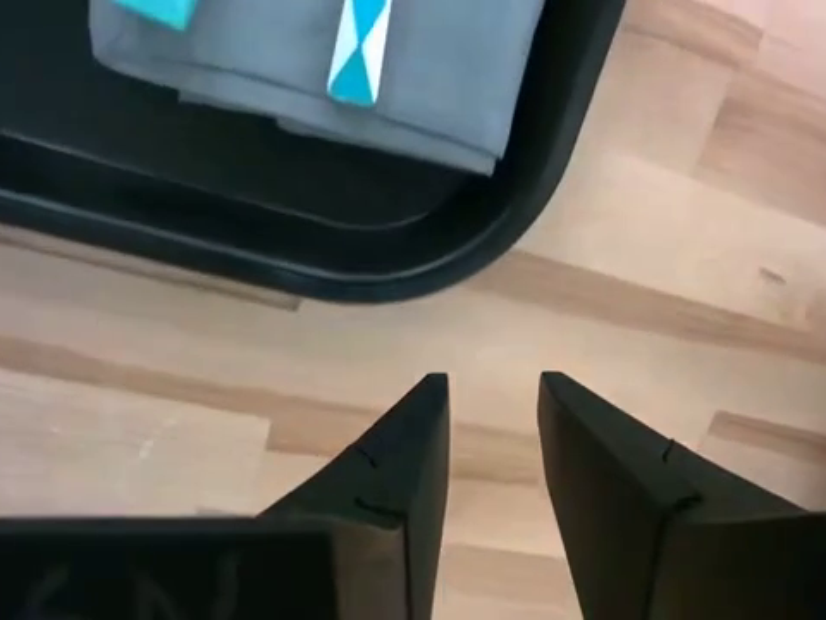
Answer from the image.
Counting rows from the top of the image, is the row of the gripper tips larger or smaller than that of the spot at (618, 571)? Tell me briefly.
The row number is smaller for the gripper tips.
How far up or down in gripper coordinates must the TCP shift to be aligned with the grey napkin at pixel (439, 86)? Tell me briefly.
You'd move 5.8cm up.
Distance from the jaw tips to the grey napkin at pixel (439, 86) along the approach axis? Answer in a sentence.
Measured along the approach axis, the fingertips are short of the grey napkin at pixel (439, 86) by 9.2cm.
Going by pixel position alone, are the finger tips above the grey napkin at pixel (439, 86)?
No.
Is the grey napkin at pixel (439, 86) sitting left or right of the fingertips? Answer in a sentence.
Relative to my fingers, the grey napkin at pixel (439, 86) is on my left.
